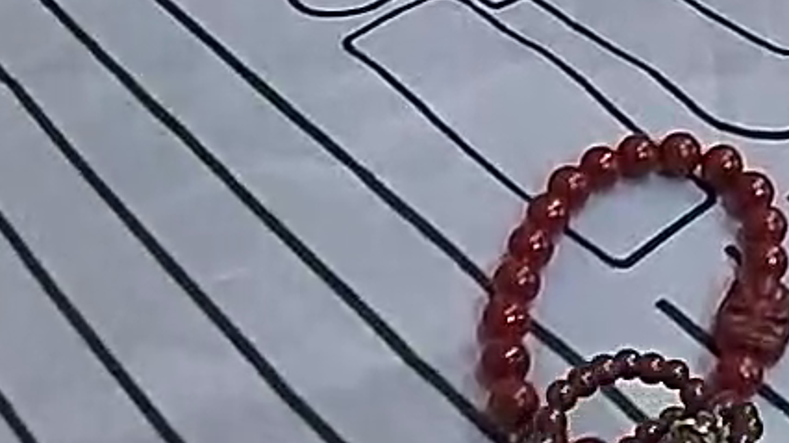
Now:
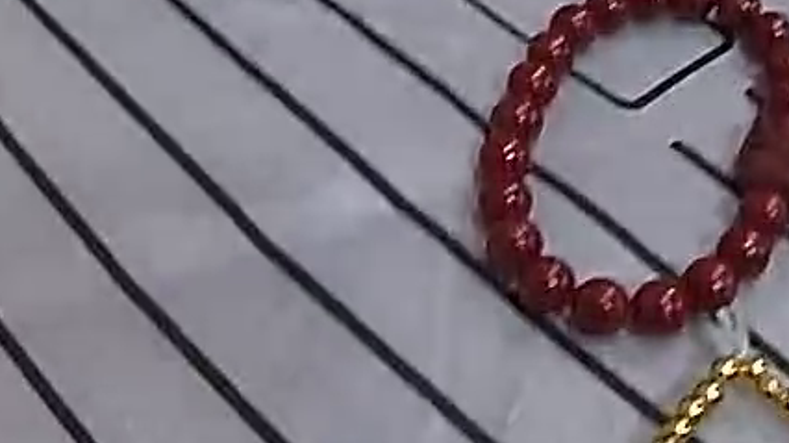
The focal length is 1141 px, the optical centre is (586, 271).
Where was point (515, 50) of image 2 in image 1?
[516, 210]
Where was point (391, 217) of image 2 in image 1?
[401, 371]
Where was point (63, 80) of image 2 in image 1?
[99, 227]
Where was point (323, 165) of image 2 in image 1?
[337, 318]
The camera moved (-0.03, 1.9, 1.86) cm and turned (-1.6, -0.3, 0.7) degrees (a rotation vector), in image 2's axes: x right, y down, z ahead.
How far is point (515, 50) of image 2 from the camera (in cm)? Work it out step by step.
In image 1: (516, 210)
Lens distortion: small
Corrected for the turn = (516, 210) rotated by (1.6, 0.3, -0.7) degrees = (521, 179)
Disparity in y = 179 − 50 = 129 px
Pixels from centre = 179 − 271 = -92 px
Depth = (focal length × move down − pixels from centre × move ahead) ÷ disparity = (1141 × 1.9 − (-92) × 1.86) ÷ 129 = (2167.9 − (-171.12)) ÷ 129 = 2339.02 ÷ 129 = 18.1 cm
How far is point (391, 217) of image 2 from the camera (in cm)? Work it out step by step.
In image 1: (401, 371)
Lens distortion: small
Corrected for the turn = (401, 371) rotated by (1.6, 0.3, -0.7) degrees = (409, 341)
Disparity in y = 341 − 217 = 124 px
Pixels from centre = 341 − 271 = 70 px
Depth = (focal length × move down − pixels from centre × move ahead) ÷ disparity = (1141 × 1.9 − 70 × 1.86) ÷ 124 = (2167.9 − 130.2) ÷ 124 = 2037.7 ÷ 124 = 16.4 cm
